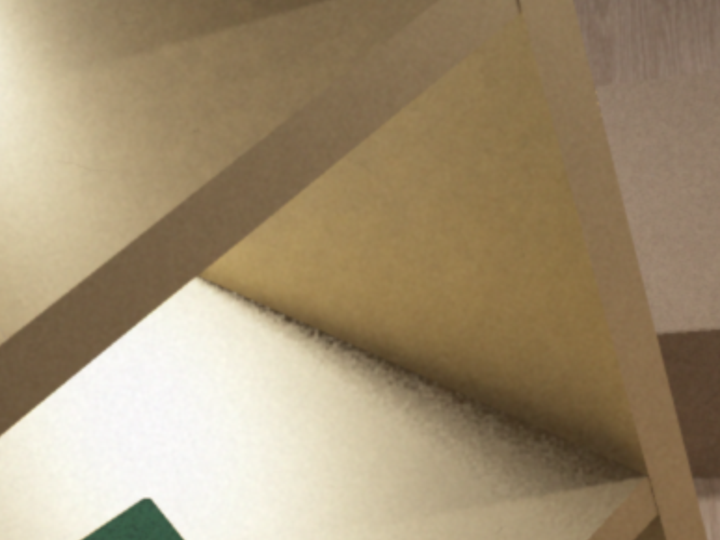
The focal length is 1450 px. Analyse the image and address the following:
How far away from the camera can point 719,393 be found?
63.0 centimetres

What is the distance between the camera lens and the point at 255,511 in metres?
0.46

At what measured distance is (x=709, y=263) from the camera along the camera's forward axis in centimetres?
64.0

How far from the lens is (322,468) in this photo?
0.47 m
